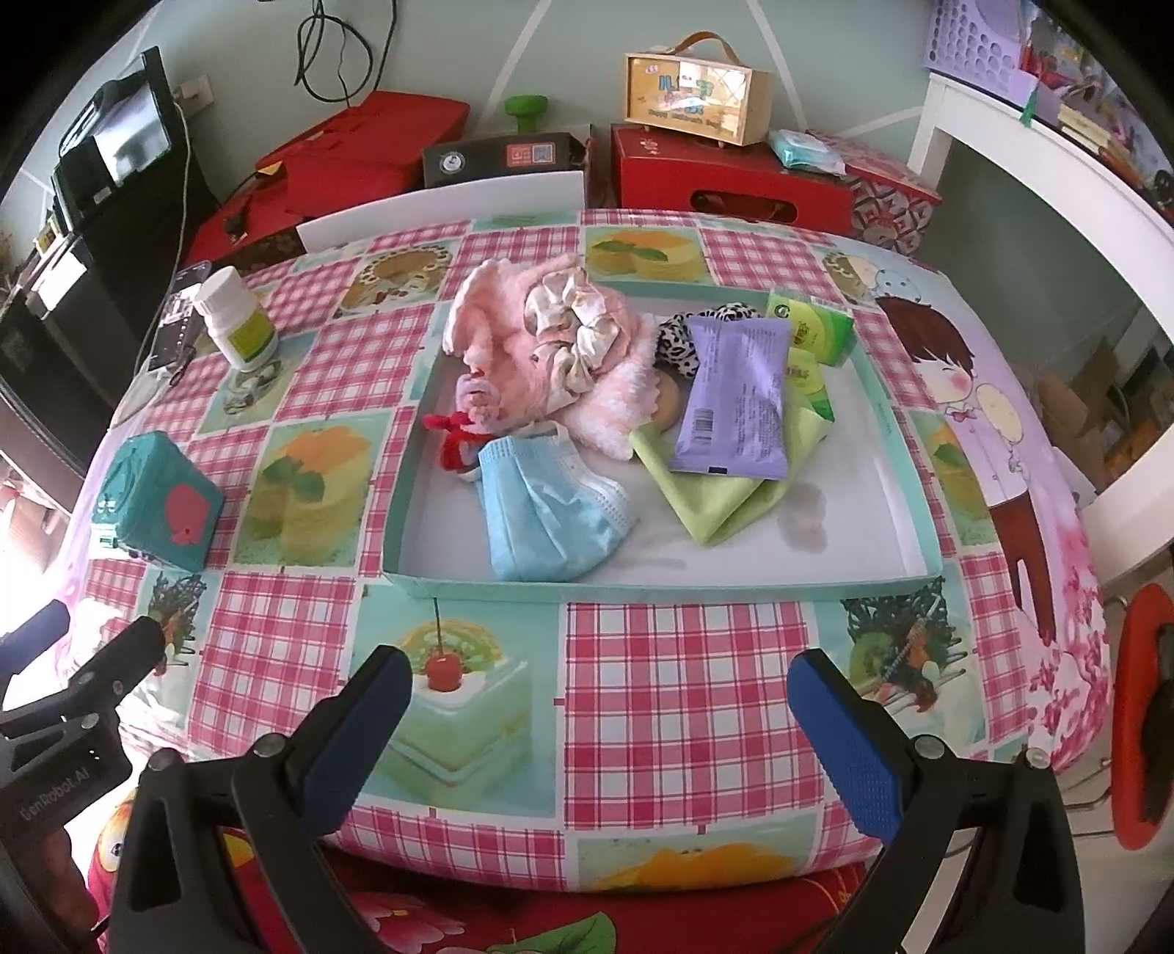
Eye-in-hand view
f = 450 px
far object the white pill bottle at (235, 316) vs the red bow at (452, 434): the white pill bottle
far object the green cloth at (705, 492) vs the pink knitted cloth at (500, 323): the pink knitted cloth
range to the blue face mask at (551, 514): 21.9 cm
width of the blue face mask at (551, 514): 7.0 cm
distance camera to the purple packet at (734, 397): 22.9 cm
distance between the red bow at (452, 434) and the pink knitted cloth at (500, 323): 8.5 cm
